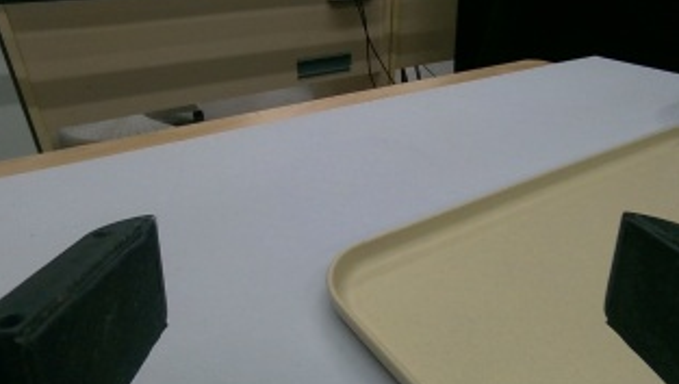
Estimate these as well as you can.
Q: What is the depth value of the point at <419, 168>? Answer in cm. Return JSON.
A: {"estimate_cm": 36.1}
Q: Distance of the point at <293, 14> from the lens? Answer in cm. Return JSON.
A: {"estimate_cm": 142.7}
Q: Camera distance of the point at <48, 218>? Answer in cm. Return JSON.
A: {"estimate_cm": 30.2}
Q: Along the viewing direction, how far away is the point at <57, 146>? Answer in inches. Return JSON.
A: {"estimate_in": 48.5}
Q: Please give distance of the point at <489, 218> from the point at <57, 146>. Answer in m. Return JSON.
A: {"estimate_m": 1.267}
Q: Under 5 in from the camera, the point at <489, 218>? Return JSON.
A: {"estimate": false}
